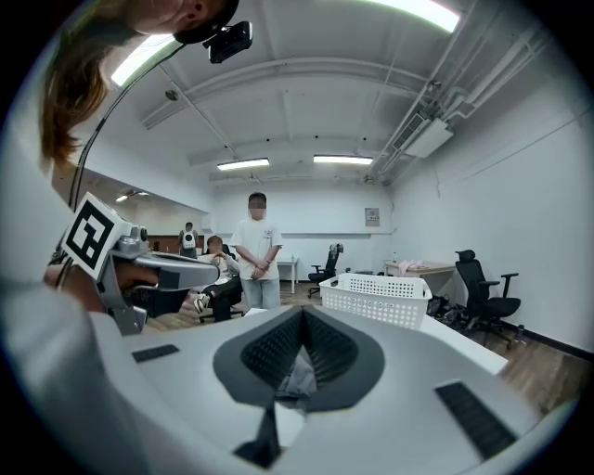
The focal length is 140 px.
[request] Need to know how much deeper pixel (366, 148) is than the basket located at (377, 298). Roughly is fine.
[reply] 251 cm
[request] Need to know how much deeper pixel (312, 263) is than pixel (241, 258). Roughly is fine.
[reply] 280 cm
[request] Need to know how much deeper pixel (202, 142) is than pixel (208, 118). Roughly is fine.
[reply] 66 cm
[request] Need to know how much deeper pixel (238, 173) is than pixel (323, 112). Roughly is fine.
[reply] 177 cm
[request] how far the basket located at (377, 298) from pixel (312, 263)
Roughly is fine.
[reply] 380 cm
